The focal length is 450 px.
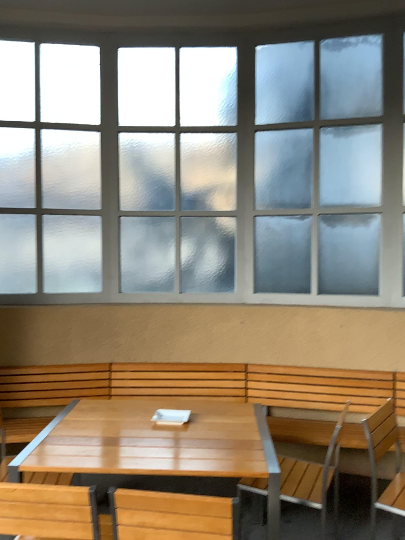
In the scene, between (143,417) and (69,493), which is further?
(143,417)

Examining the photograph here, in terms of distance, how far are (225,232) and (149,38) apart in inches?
67.1

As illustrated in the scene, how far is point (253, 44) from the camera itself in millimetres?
3686

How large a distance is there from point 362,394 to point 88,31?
3546mm

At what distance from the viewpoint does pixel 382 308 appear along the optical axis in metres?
3.46

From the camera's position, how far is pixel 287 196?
12.2 feet

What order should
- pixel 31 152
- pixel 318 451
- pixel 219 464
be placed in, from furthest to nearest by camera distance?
1. pixel 31 152
2. pixel 318 451
3. pixel 219 464

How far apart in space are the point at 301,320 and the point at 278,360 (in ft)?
1.20

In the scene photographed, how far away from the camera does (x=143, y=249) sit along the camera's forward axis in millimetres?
3799

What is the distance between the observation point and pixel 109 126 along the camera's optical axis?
12.2 feet

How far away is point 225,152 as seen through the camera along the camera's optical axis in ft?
12.4

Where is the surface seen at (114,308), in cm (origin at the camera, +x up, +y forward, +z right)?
(-36, 367, -71)

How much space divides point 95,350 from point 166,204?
52.1 inches

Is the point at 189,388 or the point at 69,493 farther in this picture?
the point at 189,388

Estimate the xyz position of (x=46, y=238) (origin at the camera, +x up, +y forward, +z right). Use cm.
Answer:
(21, 374, -129)

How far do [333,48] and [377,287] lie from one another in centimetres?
191

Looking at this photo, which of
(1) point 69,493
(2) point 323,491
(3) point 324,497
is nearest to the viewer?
(1) point 69,493

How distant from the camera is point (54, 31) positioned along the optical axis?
3582mm

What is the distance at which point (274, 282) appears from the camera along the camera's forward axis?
375cm

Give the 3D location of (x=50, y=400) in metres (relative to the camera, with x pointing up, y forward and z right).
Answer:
(-1.05, 3.47, -1.16)

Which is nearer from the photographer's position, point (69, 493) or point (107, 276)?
point (69, 493)

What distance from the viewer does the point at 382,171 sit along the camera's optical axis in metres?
3.53

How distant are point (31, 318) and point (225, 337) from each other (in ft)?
5.08
